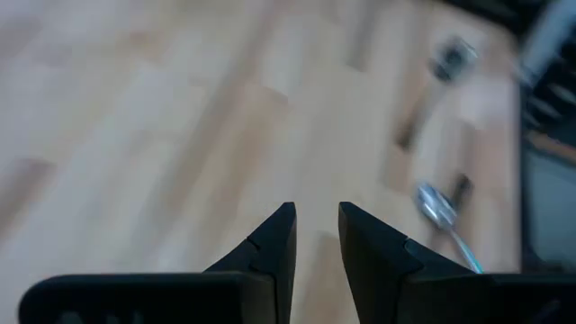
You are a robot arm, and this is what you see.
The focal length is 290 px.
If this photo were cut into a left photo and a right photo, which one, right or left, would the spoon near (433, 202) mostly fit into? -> Right.
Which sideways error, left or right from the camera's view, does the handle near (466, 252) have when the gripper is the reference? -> Right.
